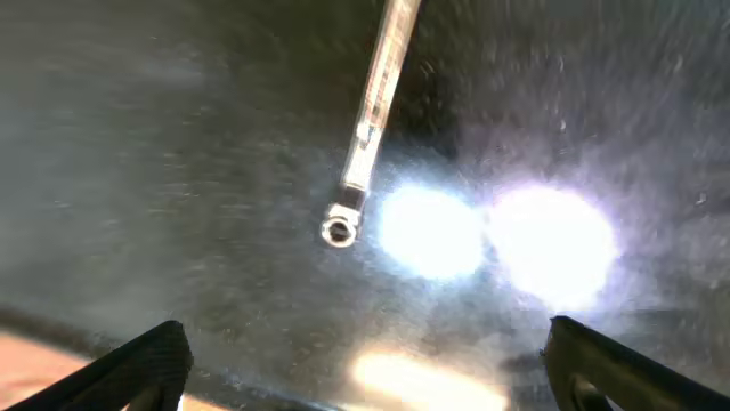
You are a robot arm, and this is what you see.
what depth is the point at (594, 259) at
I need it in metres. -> Approximately 0.186m.
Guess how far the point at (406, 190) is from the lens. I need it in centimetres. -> Approximately 19.2cm.
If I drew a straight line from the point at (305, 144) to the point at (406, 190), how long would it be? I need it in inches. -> Approximately 2.3in.
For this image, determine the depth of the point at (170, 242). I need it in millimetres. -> Approximately 227mm.
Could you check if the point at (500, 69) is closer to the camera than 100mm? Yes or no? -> No.
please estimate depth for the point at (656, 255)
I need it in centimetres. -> Approximately 18.0cm.
